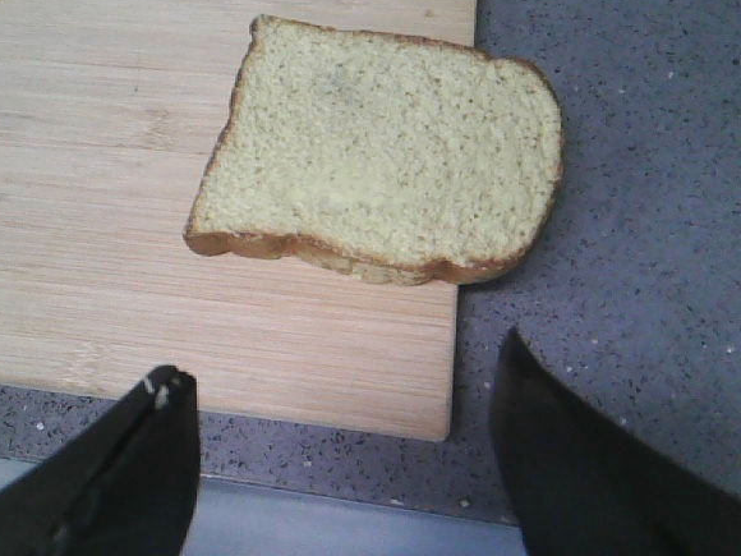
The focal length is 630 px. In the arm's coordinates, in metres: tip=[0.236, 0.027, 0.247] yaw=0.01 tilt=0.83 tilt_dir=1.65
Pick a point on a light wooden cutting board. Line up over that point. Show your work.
Light wooden cutting board: pixel (74, 101)
Where the gripper would land: (372, 480)
Gap right in the picture ~ -0.133 m
Gap up in the picture ~ 0.171 m
Picture right, in the arm's axes = (cos(yaw), sin(yaw)) = (cos(0.01), sin(0.01)) = (1.000, 0.010)
Picture up, in the arm's axes = (-sin(yaw), cos(yaw)) = (-0.010, 1.000)
Move = gap right * picture right + gap up * picture up = -0.133 * (1.000, 0.010) + 0.171 * (-0.010, 1.000) = (-0.135, 0.170) m
Goal = tip + move = (0.236, 0.027) + (-0.135, 0.170) = (0.101, 0.197) m
Length of the move = sqrt((-0.135)**2 + 0.170**2) = 0.217 m
Lined up before the move (within 0.02 m)? 0.217 >= 0.02, so no
